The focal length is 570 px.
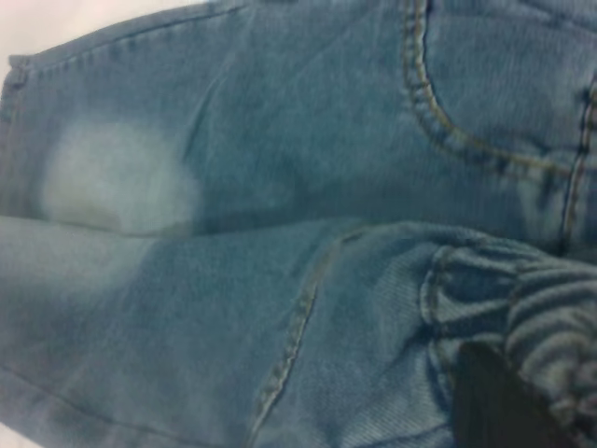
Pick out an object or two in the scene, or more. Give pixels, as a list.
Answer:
- ruched waistband (532, 299)

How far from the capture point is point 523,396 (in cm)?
12.4

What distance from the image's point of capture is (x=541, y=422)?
11.6cm

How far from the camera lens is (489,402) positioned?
95mm

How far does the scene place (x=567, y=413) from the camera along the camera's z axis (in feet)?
0.348

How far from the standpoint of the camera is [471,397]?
97 mm

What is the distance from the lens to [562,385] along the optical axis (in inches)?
4.21
